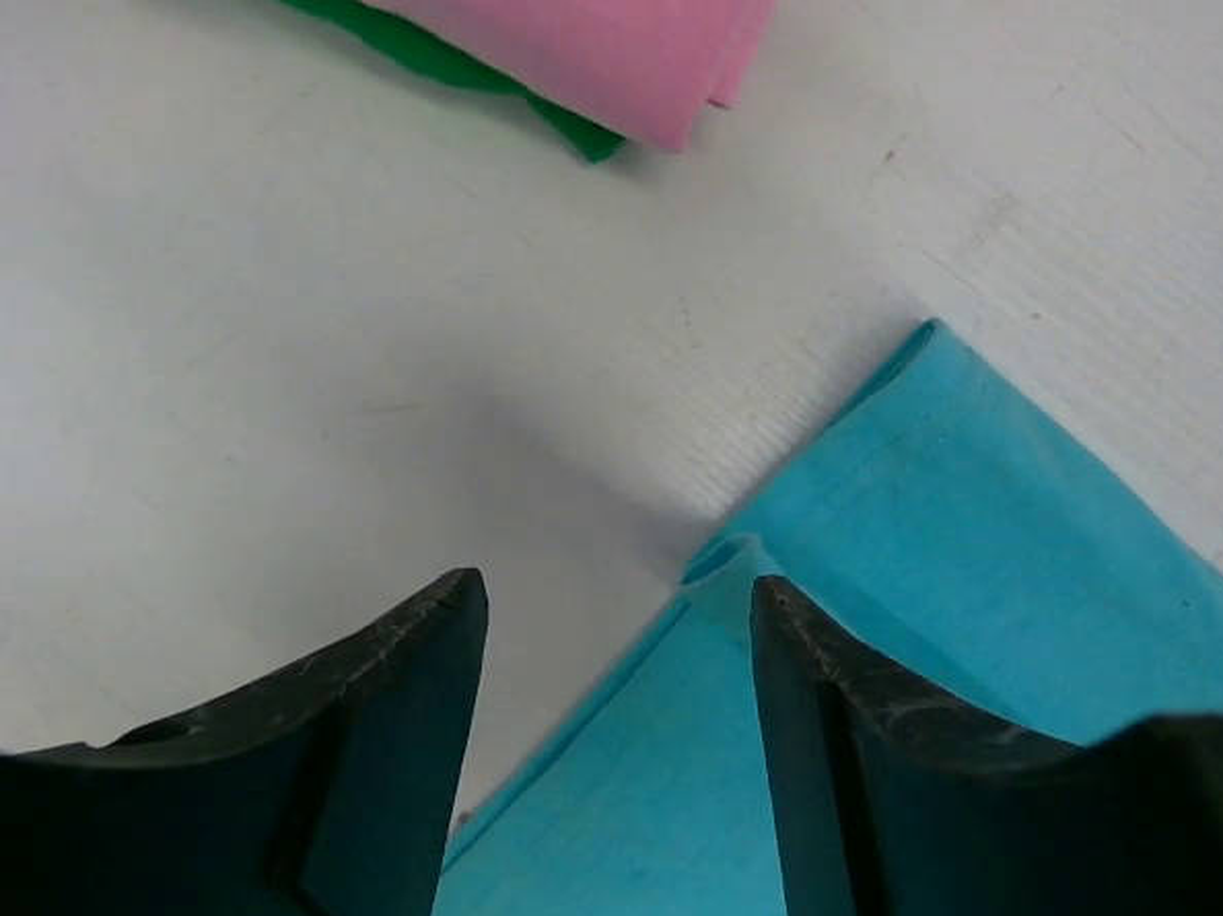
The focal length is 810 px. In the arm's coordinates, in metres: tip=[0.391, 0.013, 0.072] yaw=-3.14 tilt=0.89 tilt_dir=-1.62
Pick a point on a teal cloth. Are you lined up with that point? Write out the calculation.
Teal cloth: pixel (944, 519)
Going straight down, the gripper lands at: (610, 569)
Gap right in the image ≈ 0.085 m
Gap up in the image ≈ 0.013 m
Image right, in the arm's axes = (cos(yaw), sin(yaw)) = (cos(-3.14), sin(-3.14)) = (-1.000, -0.002)
Image up, in the arm's axes = (-sin(yaw), cos(yaw)) = (0.002, -1.000)
Move = gap right · image right + gap up · image up = 0.085 · (-1.000, -0.002) + 0.013 · (0.002, -1.000) = (-0.085, -0.013) m
Goal = tip + move = (0.391, 0.013) + (-0.085, -0.013) = (0.306, 0.000) m
Length of the move = √((-0.085)² + (-0.013)²) = 0.086 m
Lined up (within 0.02 m)? 0.086 ≥ 0.02, so no
